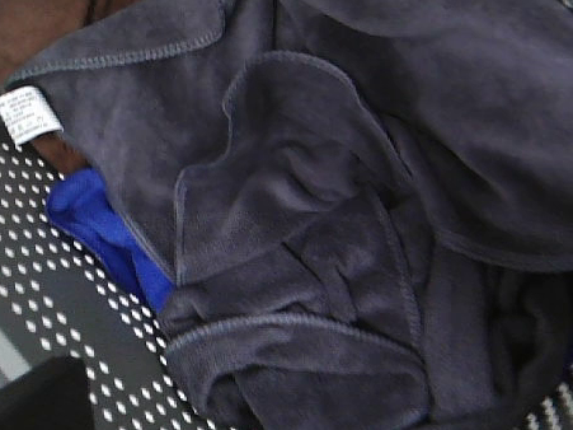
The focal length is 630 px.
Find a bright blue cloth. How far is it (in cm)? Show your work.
Location: (78, 208)
Edge pixels: (63, 180), (141, 297)
Size in pixels = √((141 - 63)² + (297 - 180)²) = 141 px
Physical size ≈ 7.8 cm
Depth = focal length × physical size / size in pixels = 630 × 7.8 / 141 = 34.9 cm
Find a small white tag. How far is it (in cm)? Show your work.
Location: (27, 115)
Edge pixels: (15, 89), (38, 135)
Size in pixels = √((38 - 15)² + (135 - 89)²) = 51 px
Physical size ≈ 2.8 cm
Depth = focal length × physical size / size in pixels = 630 × 2.8 / 51 = 34.6 cm
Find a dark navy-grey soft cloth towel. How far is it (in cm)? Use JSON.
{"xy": [366, 154], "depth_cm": 32.6}
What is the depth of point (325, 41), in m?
0.32
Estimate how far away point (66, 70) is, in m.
0.35
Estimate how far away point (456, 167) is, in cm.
30.4
